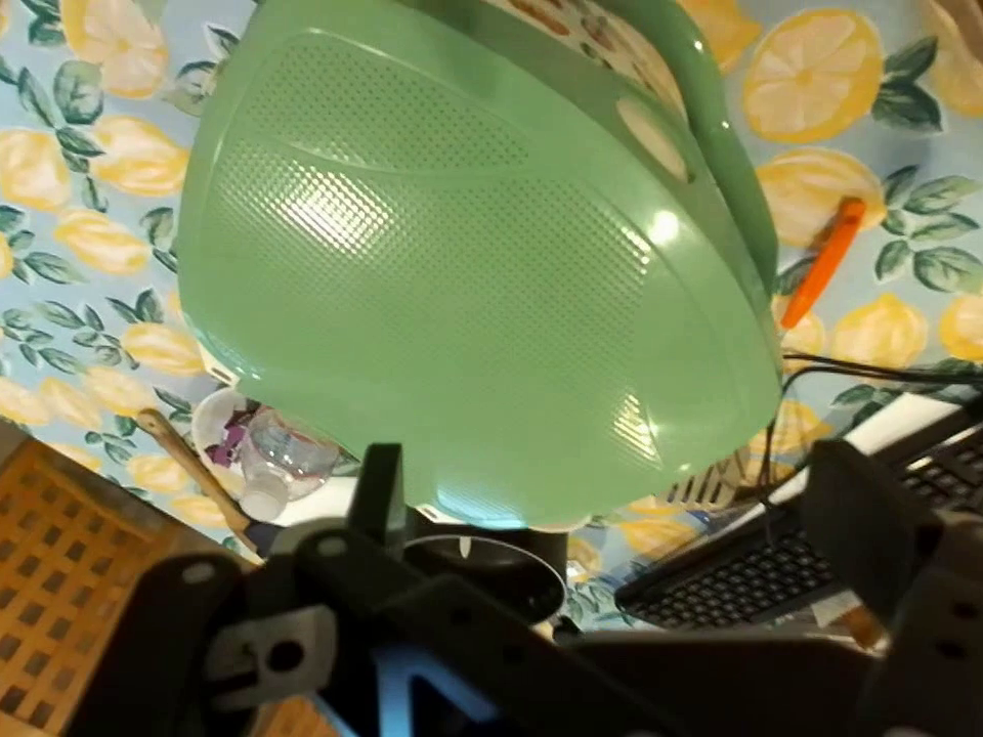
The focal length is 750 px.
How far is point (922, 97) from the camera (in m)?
0.437
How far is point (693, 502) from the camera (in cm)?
65.8
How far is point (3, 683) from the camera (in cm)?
135.6
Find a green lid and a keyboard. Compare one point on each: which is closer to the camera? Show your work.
Green lid: pixel (464, 275), depth ≈ 30.0 cm
Keyboard: pixel (749, 573), depth ≈ 70.4 cm
Comparison: 30.0 < 70.4
Answer: green lid
